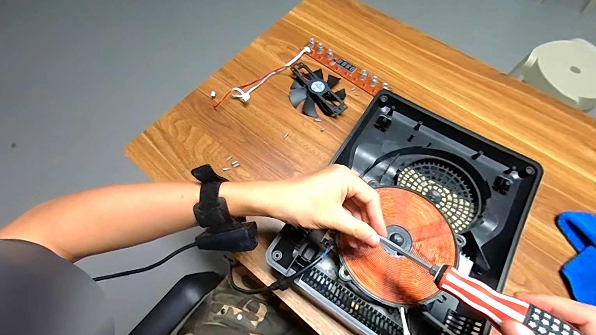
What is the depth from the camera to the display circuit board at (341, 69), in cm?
57.7
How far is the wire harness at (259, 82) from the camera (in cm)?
56.1
